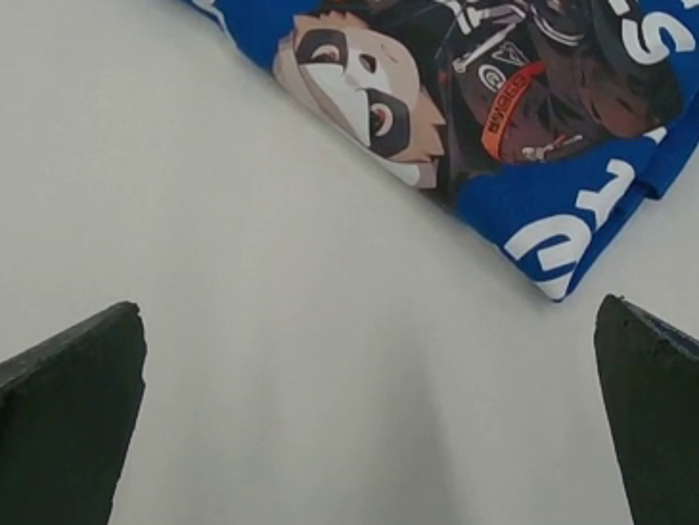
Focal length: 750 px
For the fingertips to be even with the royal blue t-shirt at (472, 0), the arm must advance 171 mm.
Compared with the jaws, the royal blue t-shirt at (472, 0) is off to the right.
